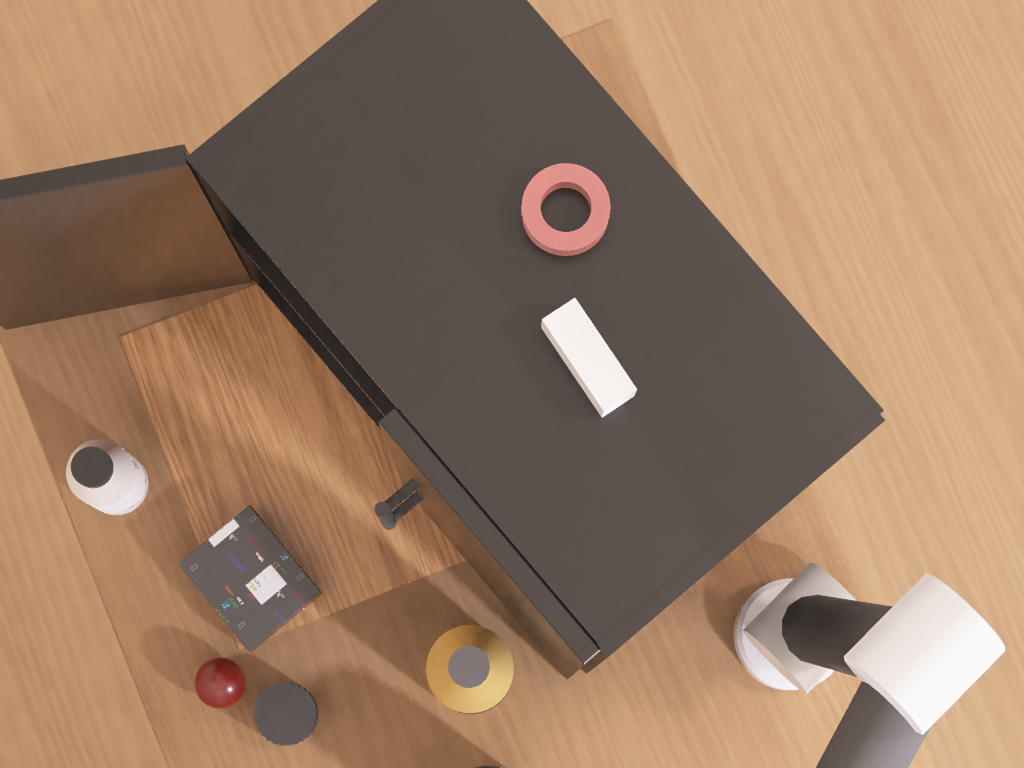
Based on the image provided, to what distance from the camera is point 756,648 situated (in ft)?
6.555

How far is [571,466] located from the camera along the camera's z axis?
168.6 centimetres

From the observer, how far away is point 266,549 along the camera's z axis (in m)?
2.092

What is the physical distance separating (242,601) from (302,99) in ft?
1.686

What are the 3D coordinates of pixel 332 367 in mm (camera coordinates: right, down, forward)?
(-142, -13, 2133)

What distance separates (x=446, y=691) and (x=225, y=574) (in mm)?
223

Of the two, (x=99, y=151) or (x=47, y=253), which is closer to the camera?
(x=47, y=253)

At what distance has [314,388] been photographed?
214.0cm

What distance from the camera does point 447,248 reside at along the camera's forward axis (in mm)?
1704

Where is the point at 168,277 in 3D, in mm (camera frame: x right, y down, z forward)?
(-262, -81, 2062)

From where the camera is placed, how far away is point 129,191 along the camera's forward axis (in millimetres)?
1751

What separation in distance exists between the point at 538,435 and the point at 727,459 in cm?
11.9

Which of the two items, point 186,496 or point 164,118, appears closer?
point 186,496

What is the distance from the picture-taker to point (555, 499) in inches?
66.29

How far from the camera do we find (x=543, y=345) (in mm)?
1696

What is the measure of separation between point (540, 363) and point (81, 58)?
1.358 meters

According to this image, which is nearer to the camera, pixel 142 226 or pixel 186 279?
pixel 142 226
